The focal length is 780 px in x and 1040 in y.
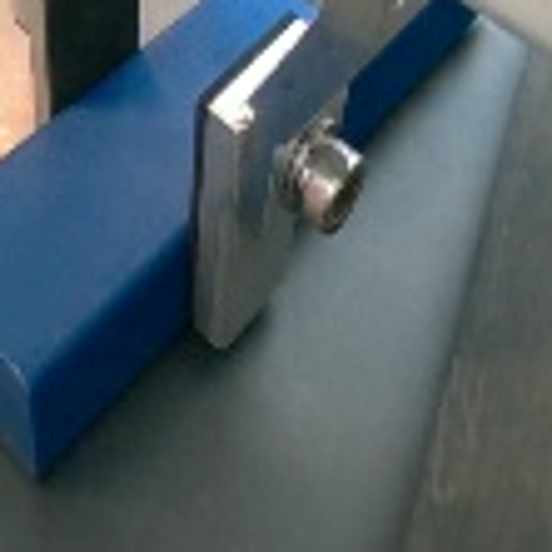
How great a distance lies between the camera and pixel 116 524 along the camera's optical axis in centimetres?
12.2

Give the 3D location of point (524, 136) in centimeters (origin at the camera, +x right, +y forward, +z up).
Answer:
(4.9, 17.4, 2.1)

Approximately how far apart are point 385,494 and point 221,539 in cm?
3.0

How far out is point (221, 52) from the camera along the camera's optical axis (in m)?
0.16

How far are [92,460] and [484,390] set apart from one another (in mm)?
65

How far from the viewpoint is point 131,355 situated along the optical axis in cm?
13.5

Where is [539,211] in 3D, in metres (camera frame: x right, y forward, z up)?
(0.047, 0.155, 0.008)

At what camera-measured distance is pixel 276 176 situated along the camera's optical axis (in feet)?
0.43

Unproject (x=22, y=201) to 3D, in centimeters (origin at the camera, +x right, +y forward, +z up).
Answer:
(-4.5, 13.3, 1.0)

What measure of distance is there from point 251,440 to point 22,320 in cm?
4.3

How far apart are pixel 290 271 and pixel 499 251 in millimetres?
38

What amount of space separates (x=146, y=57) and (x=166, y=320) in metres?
0.04

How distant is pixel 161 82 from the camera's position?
0.15m

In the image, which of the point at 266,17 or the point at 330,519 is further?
the point at 266,17

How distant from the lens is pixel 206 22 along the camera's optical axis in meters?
0.17

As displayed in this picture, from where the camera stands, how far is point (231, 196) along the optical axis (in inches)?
4.95

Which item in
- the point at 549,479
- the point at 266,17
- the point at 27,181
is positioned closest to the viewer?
the point at 549,479

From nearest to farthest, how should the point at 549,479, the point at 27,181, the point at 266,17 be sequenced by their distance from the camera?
the point at 549,479 → the point at 27,181 → the point at 266,17

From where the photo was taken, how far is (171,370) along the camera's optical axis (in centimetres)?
14.0

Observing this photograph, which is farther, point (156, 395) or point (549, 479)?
point (156, 395)

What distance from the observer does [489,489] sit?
11.9 cm

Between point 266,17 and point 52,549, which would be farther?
point 266,17
